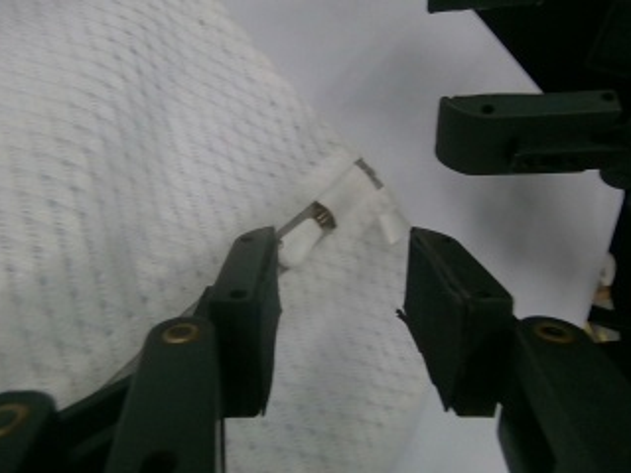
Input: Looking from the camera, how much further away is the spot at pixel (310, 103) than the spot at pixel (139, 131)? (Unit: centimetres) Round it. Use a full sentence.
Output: Taking the spot at pixel (139, 131) as the reference, the spot at pixel (310, 103) is farther away by 4 centimetres.
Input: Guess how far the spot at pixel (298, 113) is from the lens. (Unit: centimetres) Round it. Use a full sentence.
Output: From the lens, the spot at pixel (298, 113) is about 17 centimetres away.
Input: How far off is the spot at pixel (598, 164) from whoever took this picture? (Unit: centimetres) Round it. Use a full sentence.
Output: Seen from the camera, the spot at pixel (598, 164) lies at a depth of 11 centimetres.
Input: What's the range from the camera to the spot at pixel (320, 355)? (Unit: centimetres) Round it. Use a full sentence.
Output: The spot at pixel (320, 355) lies at roughly 14 centimetres from the camera.
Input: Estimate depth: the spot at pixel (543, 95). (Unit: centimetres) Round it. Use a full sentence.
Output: The distance between the camera and the spot at pixel (543, 95) comes out to 11 centimetres.
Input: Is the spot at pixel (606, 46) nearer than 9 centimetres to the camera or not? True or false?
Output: False
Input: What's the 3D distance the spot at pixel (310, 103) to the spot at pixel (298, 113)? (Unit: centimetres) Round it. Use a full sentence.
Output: The distance from the spot at pixel (310, 103) to the spot at pixel (298, 113) is 1 centimetre.
